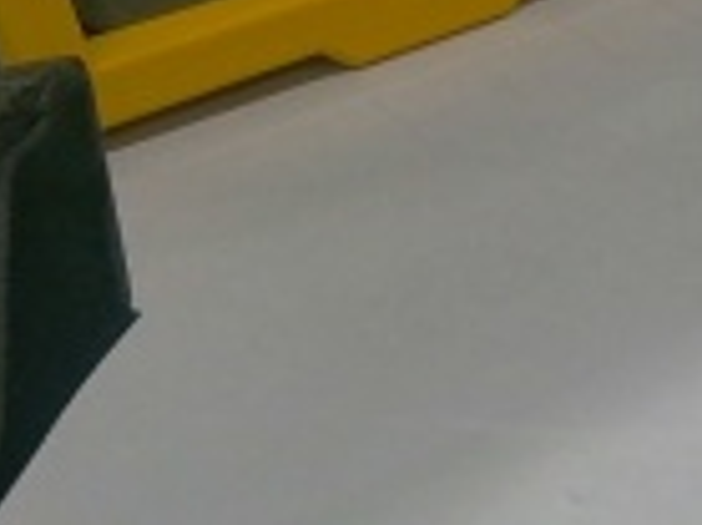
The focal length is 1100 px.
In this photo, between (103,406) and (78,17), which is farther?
(78,17)

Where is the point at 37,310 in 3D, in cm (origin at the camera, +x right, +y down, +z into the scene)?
(-2.2, 0.3, 8.6)

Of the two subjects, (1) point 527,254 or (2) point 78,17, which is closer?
(1) point 527,254

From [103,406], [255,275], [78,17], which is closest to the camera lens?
[103,406]

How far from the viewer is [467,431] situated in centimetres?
19.5

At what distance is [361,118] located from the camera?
0.918ft

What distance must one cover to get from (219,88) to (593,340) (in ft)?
0.46

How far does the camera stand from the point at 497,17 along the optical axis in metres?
0.31

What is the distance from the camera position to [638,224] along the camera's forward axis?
23.0 centimetres

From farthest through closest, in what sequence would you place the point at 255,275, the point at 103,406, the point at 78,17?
the point at 78,17 > the point at 255,275 > the point at 103,406

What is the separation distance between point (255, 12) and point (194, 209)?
2.11 inches

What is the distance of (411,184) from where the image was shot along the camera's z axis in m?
0.25

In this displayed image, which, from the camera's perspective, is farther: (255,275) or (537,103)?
(537,103)

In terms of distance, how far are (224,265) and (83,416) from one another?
0.144 feet

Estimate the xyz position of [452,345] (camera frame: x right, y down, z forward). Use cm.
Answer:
(2.0, 1.6, 21.1)

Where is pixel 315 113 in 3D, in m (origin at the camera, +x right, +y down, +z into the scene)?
(-0.008, -0.038, 0.286)

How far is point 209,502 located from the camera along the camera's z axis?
194 mm

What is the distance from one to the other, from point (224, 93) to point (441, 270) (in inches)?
3.87

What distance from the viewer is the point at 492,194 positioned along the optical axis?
247 mm

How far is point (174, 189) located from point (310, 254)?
0.146 feet

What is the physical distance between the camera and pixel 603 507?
0.578 ft

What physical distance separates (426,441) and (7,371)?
120mm

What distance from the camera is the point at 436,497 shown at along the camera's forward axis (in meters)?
0.18
